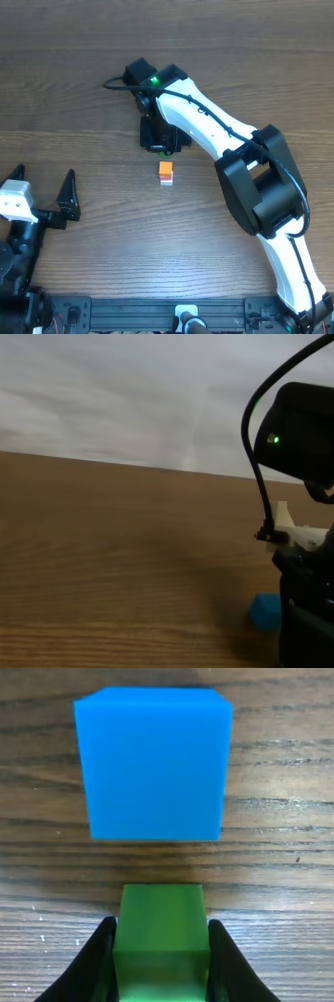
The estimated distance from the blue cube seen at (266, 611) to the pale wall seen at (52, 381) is 46.5 cm.
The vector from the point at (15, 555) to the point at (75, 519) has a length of 10.6 cm.
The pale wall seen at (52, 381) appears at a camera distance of 53.6 cm.
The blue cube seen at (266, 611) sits 35.0 cm from the camera.
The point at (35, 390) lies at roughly 53.5 cm from the camera.
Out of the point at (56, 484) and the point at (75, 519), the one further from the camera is the point at (56, 484).
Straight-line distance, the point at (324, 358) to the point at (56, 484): 52.6 cm.
